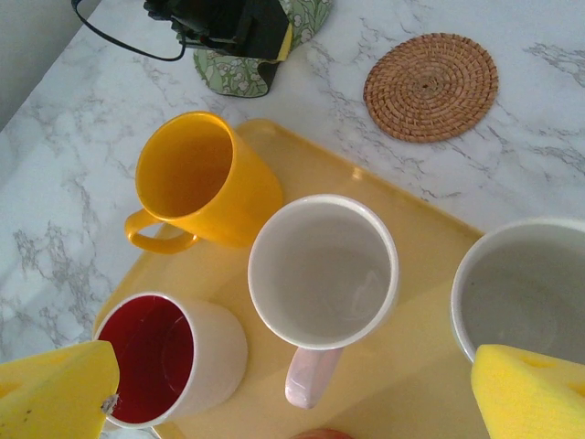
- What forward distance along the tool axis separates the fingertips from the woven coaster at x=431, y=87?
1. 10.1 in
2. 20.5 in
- 1. 10.1 in
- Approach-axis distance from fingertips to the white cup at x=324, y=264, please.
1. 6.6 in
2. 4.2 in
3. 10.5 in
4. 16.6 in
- 1. 6.6 in
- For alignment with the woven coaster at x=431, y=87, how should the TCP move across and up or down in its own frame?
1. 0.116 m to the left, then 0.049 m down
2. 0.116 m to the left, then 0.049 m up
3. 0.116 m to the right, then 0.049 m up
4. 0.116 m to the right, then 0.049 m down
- 3. 0.116 m to the right, then 0.049 m up
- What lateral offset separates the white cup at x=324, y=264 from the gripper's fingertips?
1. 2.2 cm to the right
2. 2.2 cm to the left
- 1. 2.2 cm to the right
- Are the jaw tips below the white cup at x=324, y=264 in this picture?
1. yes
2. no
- 1. yes
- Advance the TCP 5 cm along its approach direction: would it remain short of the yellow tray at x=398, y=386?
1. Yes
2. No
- 1. Yes
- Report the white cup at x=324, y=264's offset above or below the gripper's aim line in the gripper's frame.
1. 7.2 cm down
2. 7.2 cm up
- 1. 7.2 cm down
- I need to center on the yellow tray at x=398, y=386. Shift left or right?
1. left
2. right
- 2. right
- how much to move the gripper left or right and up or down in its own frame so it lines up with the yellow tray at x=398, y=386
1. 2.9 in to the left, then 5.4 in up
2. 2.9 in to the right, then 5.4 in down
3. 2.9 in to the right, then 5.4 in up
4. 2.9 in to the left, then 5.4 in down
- 2. 2.9 in to the right, then 5.4 in down
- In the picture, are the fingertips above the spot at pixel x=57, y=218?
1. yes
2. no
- 2. no
